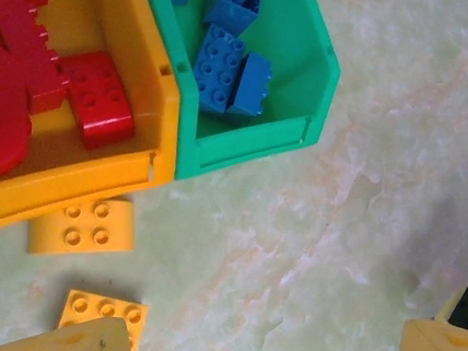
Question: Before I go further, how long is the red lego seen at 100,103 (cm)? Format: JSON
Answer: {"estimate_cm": 5.9}

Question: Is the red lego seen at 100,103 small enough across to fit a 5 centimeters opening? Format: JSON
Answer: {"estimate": true}

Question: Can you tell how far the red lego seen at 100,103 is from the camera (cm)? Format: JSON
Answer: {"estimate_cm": 27.2}

